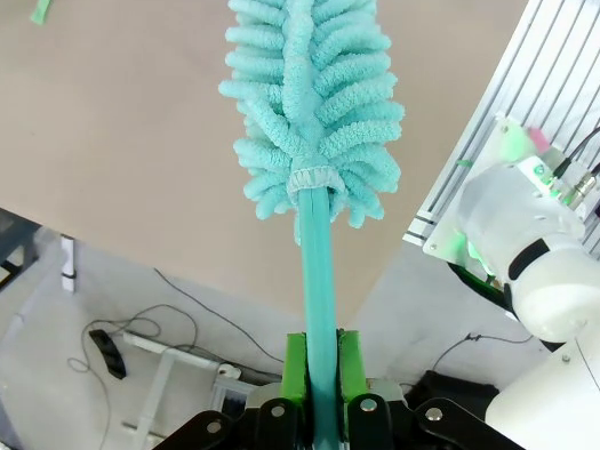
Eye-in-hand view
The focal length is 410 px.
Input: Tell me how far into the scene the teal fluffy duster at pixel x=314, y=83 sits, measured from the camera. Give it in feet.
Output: 0.4 feet
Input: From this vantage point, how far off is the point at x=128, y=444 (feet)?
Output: 8.2 feet
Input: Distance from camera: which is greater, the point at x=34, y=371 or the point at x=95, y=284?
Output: the point at x=34, y=371
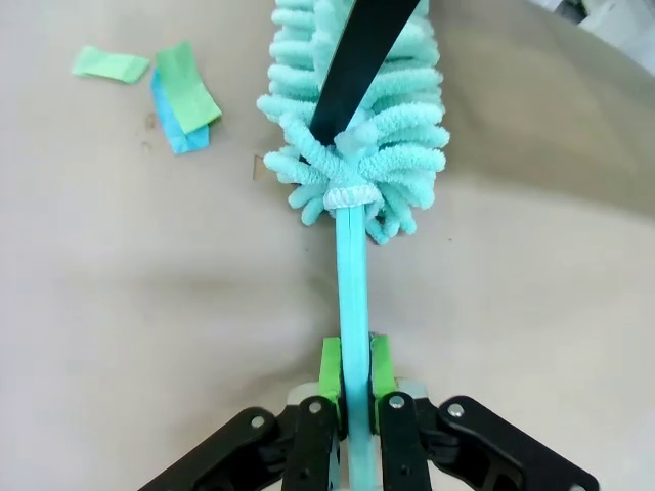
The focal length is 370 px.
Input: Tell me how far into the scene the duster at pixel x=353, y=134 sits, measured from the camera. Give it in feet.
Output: 0.4 feet
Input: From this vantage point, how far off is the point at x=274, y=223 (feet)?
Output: 0.5 feet
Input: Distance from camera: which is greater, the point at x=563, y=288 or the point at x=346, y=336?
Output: the point at x=563, y=288
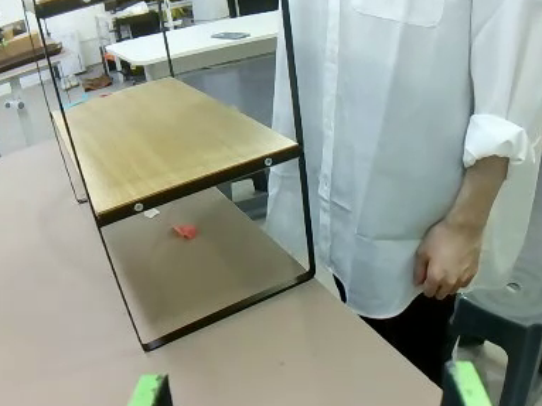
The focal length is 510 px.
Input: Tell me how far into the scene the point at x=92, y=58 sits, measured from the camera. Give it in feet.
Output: 18.1 feet
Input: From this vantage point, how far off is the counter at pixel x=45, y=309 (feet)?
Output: 1.9 feet
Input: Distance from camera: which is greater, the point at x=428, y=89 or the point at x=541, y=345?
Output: the point at x=541, y=345
